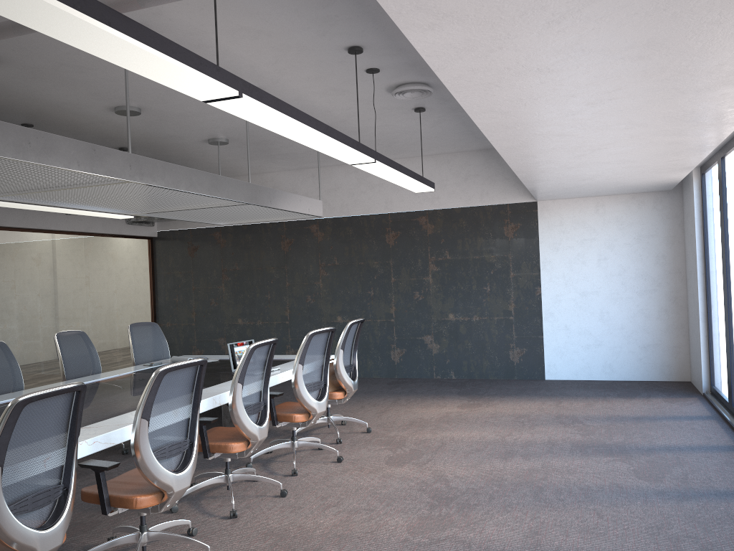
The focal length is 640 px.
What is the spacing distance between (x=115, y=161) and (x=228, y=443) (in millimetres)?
2046

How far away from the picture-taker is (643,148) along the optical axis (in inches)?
208

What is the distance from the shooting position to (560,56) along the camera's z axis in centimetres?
291

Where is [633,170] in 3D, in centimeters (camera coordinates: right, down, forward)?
(273, -108, 651)

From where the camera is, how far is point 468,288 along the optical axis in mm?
9395

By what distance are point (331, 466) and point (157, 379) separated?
2.40 metres

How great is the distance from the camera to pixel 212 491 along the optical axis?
481 cm

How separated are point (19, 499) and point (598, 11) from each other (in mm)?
3105

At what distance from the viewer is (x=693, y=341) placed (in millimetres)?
8041

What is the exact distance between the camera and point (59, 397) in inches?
112

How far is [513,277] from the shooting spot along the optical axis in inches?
361

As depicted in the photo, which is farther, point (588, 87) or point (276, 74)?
point (276, 74)

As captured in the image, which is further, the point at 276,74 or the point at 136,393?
the point at 276,74

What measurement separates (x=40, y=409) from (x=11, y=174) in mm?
1930

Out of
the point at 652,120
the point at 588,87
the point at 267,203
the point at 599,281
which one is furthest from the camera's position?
the point at 599,281

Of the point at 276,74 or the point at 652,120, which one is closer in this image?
the point at 652,120

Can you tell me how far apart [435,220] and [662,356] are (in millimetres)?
3648

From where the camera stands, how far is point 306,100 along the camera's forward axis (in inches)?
248

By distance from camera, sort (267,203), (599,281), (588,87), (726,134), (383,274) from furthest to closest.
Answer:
1. (383,274)
2. (599,281)
3. (267,203)
4. (726,134)
5. (588,87)

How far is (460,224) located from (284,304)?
3.16 metres

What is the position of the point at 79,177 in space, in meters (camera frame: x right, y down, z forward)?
(-1.91, -0.65, 4.22)

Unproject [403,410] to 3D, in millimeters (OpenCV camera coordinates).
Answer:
(423, 1572, 7433)

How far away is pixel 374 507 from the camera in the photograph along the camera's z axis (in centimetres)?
433
